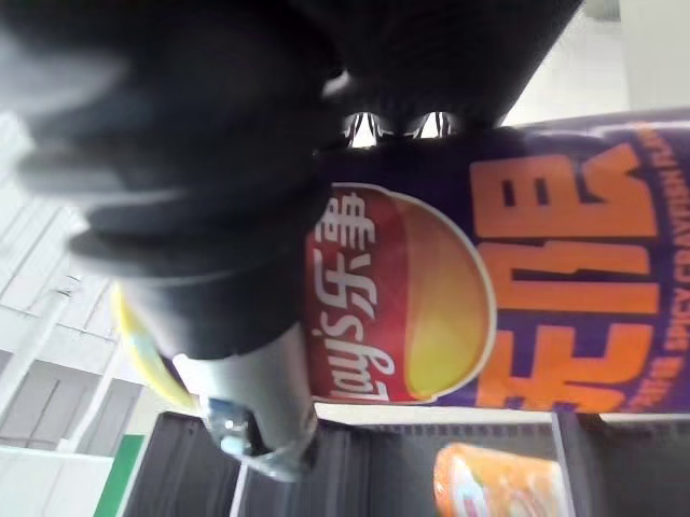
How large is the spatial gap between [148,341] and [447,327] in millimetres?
75

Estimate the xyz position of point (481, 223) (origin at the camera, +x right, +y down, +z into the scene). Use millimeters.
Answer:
(33, -11, 73)

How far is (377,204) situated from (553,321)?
0.047m

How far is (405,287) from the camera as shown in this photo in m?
0.076

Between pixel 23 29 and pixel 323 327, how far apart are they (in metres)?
0.068

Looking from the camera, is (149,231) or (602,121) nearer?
(149,231)

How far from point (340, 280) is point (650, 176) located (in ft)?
0.232

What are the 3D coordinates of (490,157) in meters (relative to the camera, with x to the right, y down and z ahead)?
(0.036, -0.027, 0.077)

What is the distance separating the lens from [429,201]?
0.076 metres

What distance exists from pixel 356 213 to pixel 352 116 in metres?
0.028

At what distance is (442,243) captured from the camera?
0.074 metres

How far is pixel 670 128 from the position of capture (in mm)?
73

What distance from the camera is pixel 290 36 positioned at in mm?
47

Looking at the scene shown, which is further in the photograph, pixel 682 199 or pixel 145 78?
pixel 682 199

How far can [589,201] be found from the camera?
70 mm

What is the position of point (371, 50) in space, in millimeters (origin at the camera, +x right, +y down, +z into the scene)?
(6, -39, 58)

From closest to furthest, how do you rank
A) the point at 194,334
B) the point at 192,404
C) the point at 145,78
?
the point at 145,78 < the point at 194,334 < the point at 192,404

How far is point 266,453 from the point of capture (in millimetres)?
81

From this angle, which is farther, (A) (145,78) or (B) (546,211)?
(B) (546,211)

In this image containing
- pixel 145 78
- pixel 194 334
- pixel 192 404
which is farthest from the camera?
pixel 192 404

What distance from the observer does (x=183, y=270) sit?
5.3cm

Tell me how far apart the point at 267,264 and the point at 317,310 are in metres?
0.023

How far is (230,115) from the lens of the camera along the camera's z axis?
0.045 metres
